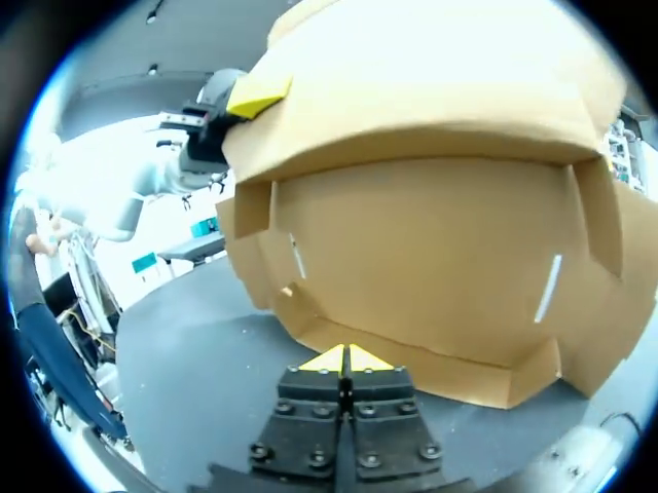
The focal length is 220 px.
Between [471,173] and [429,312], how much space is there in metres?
0.091

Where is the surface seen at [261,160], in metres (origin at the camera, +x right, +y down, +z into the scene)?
(-0.047, -0.059, 0.107)

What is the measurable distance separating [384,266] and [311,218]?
65 mm

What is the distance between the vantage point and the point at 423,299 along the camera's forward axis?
5.17 inches

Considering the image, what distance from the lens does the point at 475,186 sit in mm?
83

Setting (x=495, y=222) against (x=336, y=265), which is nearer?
(x=495, y=222)

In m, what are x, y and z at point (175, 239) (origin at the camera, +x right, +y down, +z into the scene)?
(-2.110, -0.296, 2.074)

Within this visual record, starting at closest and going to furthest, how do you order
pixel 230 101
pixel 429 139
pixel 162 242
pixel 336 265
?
pixel 429 139
pixel 230 101
pixel 336 265
pixel 162 242

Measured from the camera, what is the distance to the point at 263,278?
22.8cm

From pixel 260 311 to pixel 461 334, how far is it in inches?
9.14

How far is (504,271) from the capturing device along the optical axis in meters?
0.090

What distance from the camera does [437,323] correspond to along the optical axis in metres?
0.133

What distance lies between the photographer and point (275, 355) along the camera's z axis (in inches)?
6.98

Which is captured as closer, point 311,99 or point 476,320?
point 311,99

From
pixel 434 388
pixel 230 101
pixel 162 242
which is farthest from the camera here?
pixel 162 242

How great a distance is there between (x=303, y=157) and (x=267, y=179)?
55mm

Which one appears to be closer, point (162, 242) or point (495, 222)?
point (495, 222)

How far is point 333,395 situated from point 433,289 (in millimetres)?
86

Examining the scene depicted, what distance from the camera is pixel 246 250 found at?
0.683 ft

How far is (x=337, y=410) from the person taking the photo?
6.5 cm

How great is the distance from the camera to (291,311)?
0.200 metres

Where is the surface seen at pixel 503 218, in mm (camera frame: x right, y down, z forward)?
(75, -21, 80)

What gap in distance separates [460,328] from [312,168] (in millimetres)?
139
